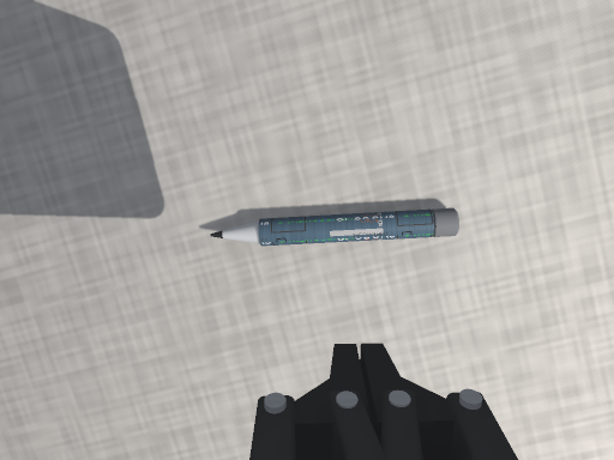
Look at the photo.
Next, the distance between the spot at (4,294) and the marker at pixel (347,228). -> 17.6 cm.
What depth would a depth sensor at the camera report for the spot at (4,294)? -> 23.1 cm.
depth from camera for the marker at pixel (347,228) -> 20.5 cm.
